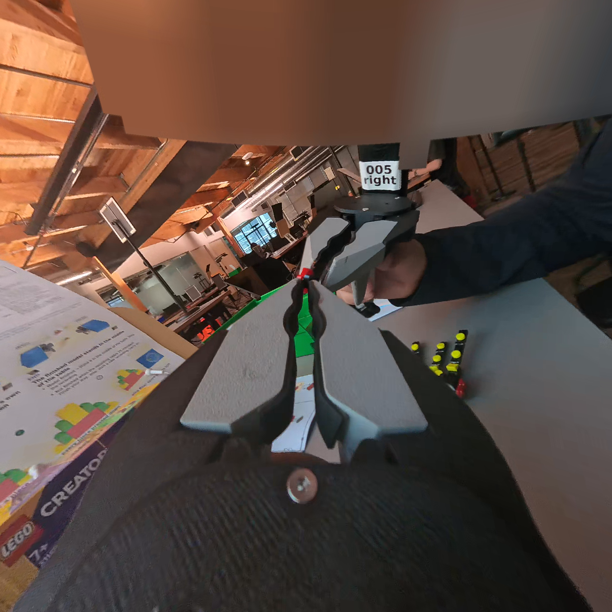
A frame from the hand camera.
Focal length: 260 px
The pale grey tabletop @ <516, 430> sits 18.5 cm from the camera.
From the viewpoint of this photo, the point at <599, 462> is 14.8 cm away.
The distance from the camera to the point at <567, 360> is 20.8 cm.
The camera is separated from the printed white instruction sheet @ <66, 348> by 35.1 cm.
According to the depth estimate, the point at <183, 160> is 425.2 cm from the camera.
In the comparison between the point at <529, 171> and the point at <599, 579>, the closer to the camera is the point at <599, 579>.
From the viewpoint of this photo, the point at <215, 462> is 5.8 cm away.
